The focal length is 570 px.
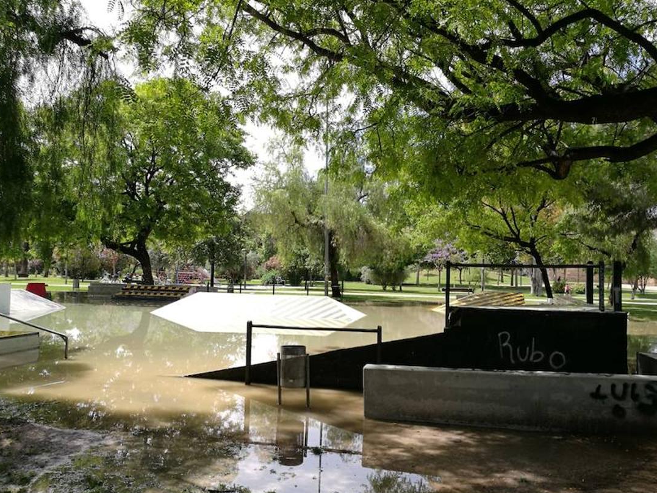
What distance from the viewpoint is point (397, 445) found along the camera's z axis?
21.2 ft

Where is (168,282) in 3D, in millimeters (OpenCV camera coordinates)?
(-13446, 3009, 48564)

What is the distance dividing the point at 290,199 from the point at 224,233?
4.34m

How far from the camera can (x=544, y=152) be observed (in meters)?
11.5

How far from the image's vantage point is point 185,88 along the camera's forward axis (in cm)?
918

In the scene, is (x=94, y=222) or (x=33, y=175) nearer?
(x=33, y=175)

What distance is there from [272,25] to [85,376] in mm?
7100

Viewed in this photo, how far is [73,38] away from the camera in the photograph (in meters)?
7.43

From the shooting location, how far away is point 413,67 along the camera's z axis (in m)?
9.04

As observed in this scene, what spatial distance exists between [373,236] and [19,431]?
87.3 ft

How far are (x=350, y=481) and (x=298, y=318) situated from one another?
7.65m

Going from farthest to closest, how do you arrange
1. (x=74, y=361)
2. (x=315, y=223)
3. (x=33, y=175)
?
(x=315, y=223) → (x=74, y=361) → (x=33, y=175)

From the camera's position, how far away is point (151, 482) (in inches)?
202

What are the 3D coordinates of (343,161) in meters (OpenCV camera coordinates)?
(0.29, -1.67, 11.30)

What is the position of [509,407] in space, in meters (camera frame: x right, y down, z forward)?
(2.28, 2.03, 7.17)

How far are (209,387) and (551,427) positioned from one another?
5.54 meters

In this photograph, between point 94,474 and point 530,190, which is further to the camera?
point 530,190

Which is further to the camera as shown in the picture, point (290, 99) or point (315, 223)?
point (315, 223)

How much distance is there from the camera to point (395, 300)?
113ft

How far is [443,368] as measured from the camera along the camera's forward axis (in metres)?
7.36

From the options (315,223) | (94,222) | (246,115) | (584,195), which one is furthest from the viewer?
(315,223)

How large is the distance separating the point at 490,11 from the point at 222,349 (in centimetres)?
1058

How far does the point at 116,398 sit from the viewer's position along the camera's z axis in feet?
29.1
